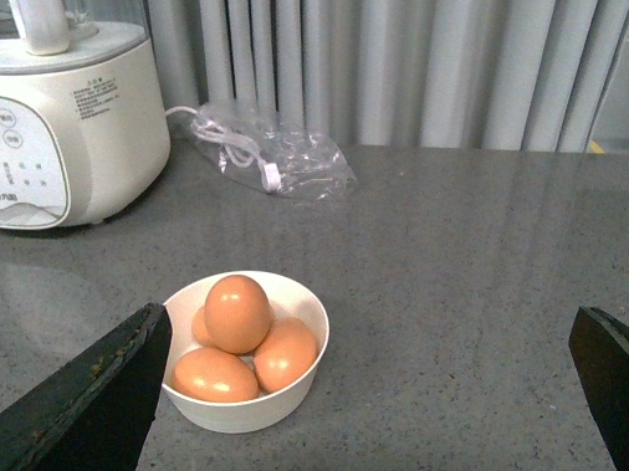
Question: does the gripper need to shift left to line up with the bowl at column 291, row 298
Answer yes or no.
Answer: Yes

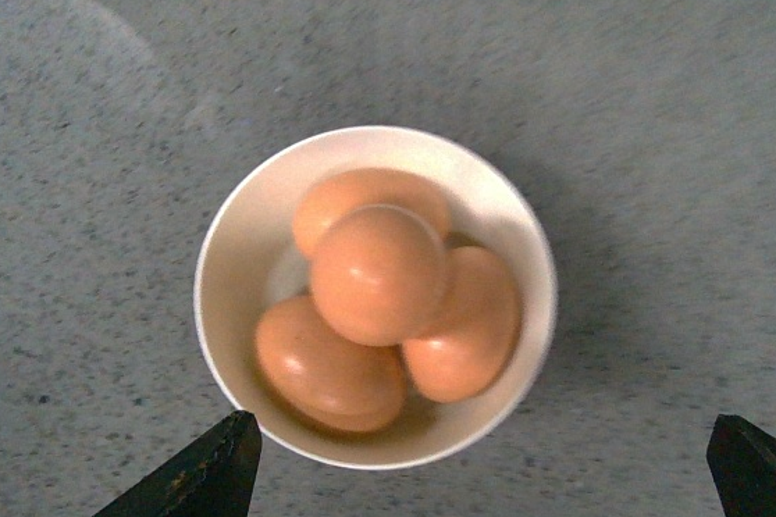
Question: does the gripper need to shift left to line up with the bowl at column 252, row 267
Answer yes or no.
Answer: Yes

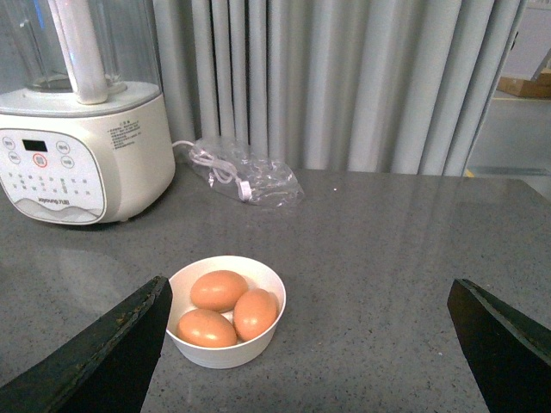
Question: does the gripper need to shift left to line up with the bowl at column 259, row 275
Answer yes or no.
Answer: Yes

